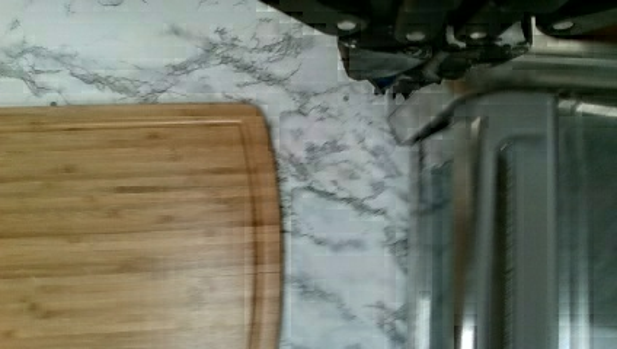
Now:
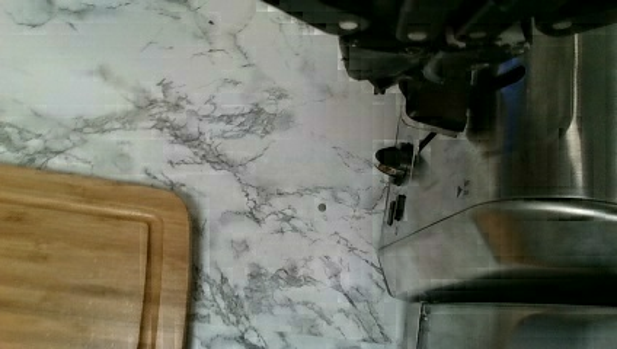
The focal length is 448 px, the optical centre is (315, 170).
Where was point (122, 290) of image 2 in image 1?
[233, 168]
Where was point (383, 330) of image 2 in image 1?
[397, 169]
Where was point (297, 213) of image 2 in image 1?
[330, 104]
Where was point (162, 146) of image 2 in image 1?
[229, 75]
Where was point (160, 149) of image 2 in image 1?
[229, 77]
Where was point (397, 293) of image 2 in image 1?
[403, 141]
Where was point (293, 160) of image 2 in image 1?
[319, 70]
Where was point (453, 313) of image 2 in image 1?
[437, 137]
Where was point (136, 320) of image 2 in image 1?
[246, 184]
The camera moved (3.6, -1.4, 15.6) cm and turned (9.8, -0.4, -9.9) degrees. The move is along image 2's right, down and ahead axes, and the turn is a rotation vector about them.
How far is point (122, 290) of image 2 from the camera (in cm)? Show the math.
Same point in image 1: (233, 168)
Lens distortion: small
Corrected for the turn = (233, 168) rotated by (-9.8, 0.4, 9.9) degrees = (230, 231)
Parallax in x = 230 - 122 = 108 px
Pixels from centre = 230 - 315 = -85 px
Depth = (focal length * move right - pixels from centre * move ahead) / parallax = (448 * 3.6 - (-85) * 15.6) / 108 = (1612.8 - (-1326)) / 108 = 2938.8 / 108 = 27.2 cm
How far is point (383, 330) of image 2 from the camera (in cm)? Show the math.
Same point in image 1: (397, 169)
Lens distortion: small
Corrected for the turn = (397, 169) rotated by (-9.8, 0.4, 9.9) degrees = (394, 261)
Parallax in y = 261 - 330 = -69 px
Pixels from centre = 261 - 170 = 91 px
Depth = (focal length * move down - pixels from centre * move ahead) / parallax = (448 * (-1.4) - 91 * 15.6) / (-69) = (-627.2 - 1419.6) / (-69) = -2046.8 / (-69) = 29.7 cm
